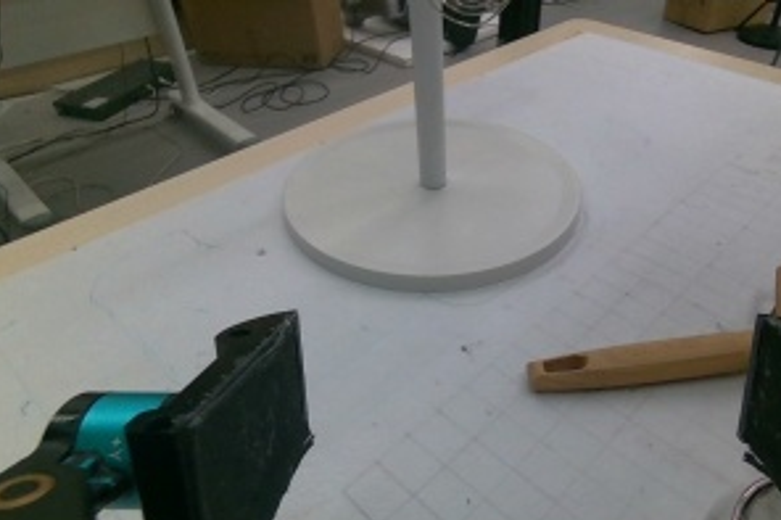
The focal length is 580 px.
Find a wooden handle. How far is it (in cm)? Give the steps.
Location: (711, 355)
Edge pixels: (638, 343), (643, 385)
Apparent span = sqrt((643 - 638)**2 + (385 - 343)**2) = 42 px
Real span ~ 2.1 cm
Depth = focal length * real span / apparent span = 580 * 2.1 / 42 = 29.0 cm
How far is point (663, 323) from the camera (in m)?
0.324
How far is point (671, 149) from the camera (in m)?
0.474
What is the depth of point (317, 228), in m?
0.367
